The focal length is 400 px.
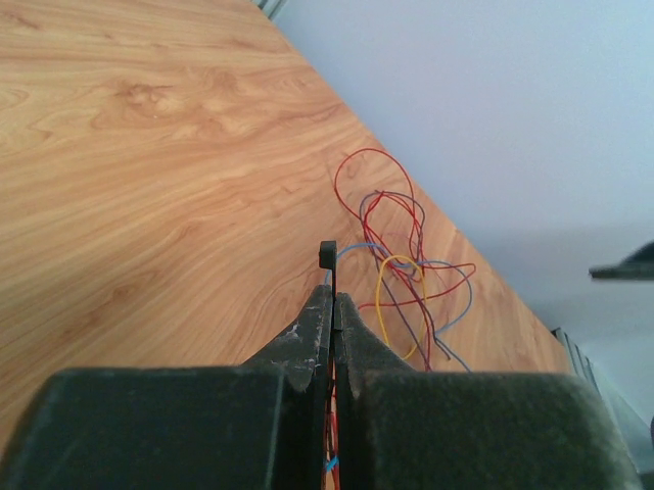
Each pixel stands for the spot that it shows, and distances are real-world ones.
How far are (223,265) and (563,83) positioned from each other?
21.62 inches

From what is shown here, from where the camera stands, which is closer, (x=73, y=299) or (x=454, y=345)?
(x=73, y=299)

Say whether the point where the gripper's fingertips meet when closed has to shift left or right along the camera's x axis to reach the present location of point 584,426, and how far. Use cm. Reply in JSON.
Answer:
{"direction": "right", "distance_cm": 2.0}

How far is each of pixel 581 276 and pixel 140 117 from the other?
66.2 cm

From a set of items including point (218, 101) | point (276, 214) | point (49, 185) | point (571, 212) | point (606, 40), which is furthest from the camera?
point (571, 212)

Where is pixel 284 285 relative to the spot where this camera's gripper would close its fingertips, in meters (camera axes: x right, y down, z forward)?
(-0.031, 0.005, 0.110)

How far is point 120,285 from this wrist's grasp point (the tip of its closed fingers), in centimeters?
10.2

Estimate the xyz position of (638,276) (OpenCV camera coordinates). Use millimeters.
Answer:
(136, 12, 176)

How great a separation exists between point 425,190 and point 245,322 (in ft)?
1.656

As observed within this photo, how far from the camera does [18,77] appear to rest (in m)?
0.210

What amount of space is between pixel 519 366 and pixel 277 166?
0.347 meters

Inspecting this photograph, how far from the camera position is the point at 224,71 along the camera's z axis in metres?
0.378

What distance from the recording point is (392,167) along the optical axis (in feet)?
1.844

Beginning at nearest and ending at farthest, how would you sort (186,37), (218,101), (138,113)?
(138,113), (218,101), (186,37)

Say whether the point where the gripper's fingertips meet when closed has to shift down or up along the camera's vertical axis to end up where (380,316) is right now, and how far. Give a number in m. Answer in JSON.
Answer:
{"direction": "down", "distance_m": 0.035}

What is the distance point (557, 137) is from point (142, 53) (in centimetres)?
54.3

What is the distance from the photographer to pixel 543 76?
55.0cm

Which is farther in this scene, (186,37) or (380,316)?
(186,37)

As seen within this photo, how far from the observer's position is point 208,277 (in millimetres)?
220

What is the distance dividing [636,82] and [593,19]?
0.099 metres

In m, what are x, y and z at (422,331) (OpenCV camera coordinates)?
(0.078, 0.072, 0.347)

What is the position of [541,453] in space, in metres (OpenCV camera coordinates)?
(0.016, 0.015, 0.030)

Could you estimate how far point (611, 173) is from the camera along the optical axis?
56.7 centimetres

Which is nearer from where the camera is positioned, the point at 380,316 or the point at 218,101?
the point at 380,316

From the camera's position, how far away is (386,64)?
614 mm

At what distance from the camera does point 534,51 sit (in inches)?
21.38

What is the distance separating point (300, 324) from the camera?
0.348 feet
